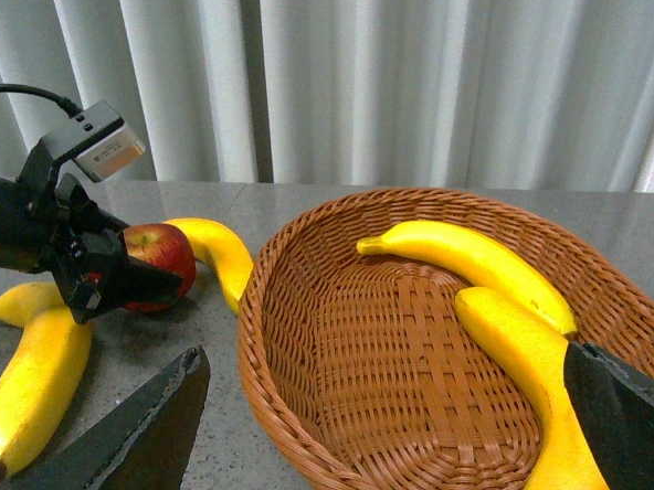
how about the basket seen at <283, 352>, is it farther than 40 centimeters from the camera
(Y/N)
N

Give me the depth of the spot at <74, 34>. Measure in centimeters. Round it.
56 centimeters

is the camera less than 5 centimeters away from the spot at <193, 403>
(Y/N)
N

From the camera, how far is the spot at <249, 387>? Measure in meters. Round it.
0.21 meters

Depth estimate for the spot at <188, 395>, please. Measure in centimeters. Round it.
9 centimeters

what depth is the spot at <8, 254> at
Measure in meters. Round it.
0.26 meters

